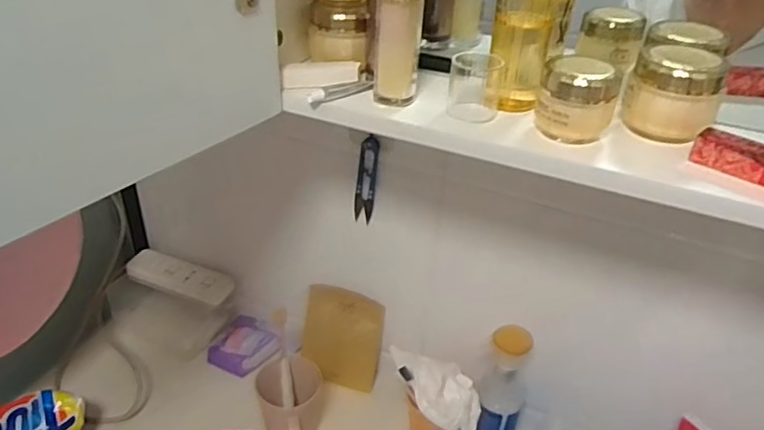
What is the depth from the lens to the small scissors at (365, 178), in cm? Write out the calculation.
Edges: (372, 134), (362, 219)
True size across the view: about 10.4 cm
Apparent size = sqrt((372 - 362)^2 + (219 - 134)^2) = 86 px
Focal length: about 600 px
Distance = focal length * true size / apparent size = 600 * 10.4 / 86 = 72.6 cm
